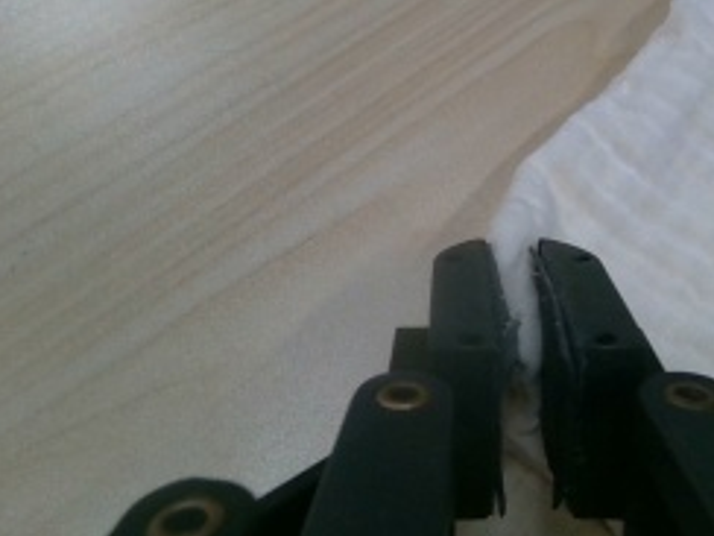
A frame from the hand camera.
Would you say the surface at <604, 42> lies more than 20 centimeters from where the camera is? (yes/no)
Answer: no
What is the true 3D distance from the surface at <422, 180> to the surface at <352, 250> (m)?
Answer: The distance is about 0.02 meters.
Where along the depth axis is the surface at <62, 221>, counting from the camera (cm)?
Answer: Its depth is about 12 centimeters.
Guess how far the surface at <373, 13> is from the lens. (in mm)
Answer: About 151 millimeters from the camera.
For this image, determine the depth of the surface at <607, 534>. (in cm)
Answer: Depth: 9 centimeters.
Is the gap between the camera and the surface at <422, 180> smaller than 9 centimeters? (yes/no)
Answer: no
